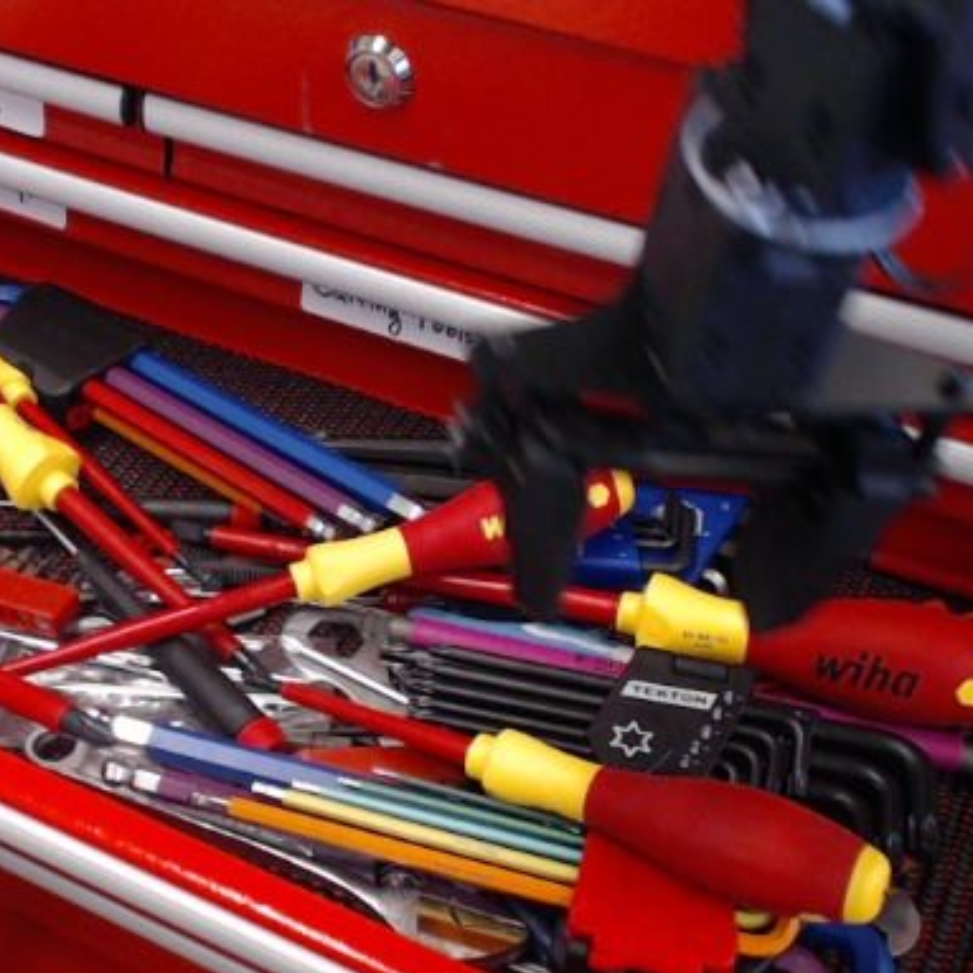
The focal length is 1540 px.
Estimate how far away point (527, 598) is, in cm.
33.2
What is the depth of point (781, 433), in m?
0.313
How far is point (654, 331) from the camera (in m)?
0.302
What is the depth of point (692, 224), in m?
0.280
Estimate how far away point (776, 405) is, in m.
0.291
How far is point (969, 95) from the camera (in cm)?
23.2
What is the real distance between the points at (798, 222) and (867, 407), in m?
0.054
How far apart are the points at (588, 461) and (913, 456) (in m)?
0.068
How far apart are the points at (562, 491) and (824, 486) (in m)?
0.053
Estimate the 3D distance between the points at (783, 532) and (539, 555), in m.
0.058
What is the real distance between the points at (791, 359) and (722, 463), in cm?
3.4
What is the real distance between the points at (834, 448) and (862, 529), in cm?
1.7
